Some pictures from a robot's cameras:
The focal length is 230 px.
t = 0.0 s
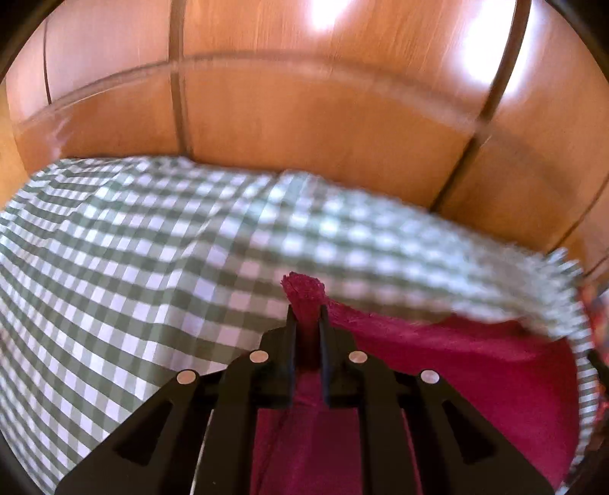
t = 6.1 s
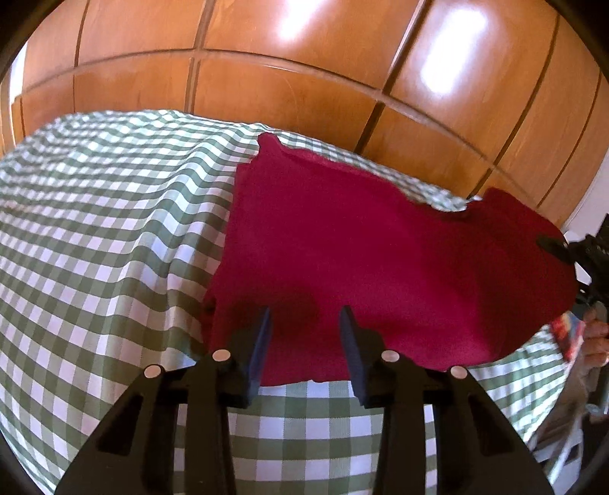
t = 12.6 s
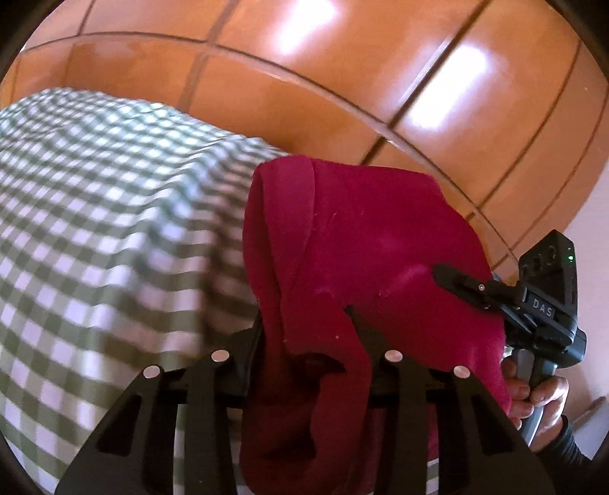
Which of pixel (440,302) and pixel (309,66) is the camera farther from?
pixel (309,66)
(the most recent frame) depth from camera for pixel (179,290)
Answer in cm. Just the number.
13.4
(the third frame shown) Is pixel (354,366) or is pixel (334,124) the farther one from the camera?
pixel (334,124)
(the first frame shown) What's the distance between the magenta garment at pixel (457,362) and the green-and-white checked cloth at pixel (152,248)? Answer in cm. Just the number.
27.4
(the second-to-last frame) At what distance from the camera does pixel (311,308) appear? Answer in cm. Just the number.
14.5
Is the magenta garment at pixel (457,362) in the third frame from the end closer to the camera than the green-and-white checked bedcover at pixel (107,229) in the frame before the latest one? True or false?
true
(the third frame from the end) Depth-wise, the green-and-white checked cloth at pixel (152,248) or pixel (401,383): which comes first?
pixel (401,383)
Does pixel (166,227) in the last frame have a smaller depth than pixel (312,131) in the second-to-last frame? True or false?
true
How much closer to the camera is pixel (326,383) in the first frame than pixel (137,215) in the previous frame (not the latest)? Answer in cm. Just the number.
11.3
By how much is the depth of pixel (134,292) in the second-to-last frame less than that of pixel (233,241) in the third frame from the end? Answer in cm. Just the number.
6.2
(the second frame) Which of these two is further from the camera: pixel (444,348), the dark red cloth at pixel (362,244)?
dark red cloth at pixel (362,244)
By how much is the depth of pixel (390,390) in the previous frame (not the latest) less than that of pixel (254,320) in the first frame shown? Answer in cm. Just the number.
9.5
